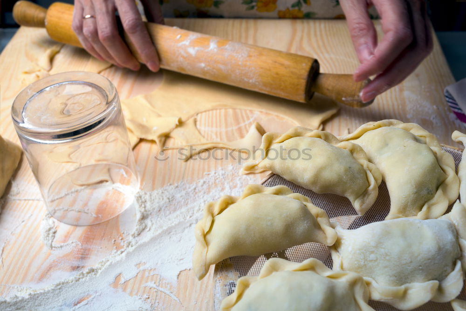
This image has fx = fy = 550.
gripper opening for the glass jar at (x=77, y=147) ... 7.8 centimetres
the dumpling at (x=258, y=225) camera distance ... 33.1 centimetres
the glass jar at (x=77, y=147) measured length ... 11.8 centimetres
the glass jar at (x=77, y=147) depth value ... 44.5 centimetres
